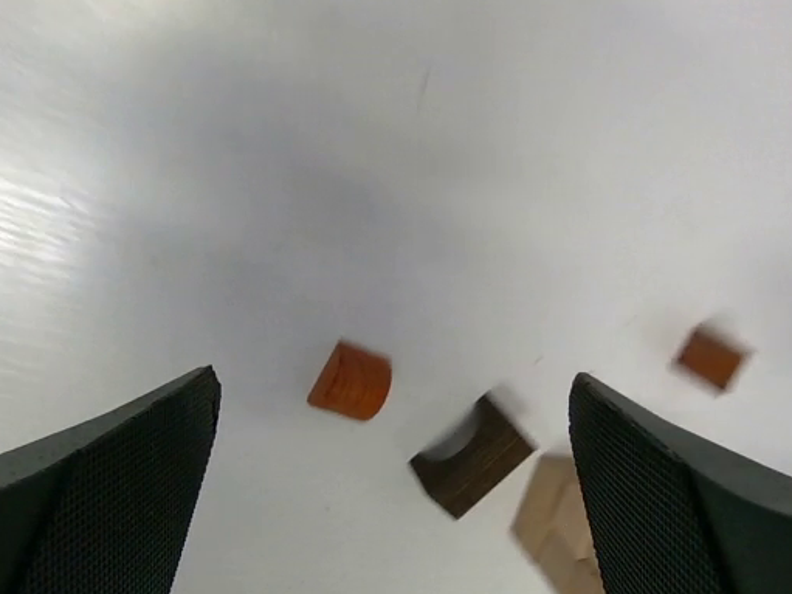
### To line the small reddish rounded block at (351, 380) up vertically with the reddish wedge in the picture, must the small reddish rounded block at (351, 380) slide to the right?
yes

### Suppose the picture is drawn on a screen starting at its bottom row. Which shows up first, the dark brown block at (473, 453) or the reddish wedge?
the dark brown block

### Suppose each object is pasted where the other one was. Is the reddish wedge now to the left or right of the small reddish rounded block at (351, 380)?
left

